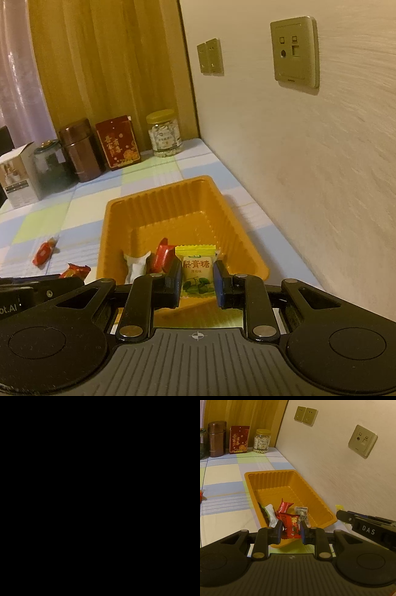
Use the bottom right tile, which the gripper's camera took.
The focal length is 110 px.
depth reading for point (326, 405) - 35.0cm.
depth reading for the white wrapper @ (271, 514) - 31.1cm.
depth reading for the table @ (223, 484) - 36.7cm.
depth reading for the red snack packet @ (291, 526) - 15.0cm.
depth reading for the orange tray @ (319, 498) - 37.5cm.
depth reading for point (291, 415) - 55.0cm.
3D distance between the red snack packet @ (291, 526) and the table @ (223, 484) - 36.4cm.
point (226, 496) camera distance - 33.5cm.
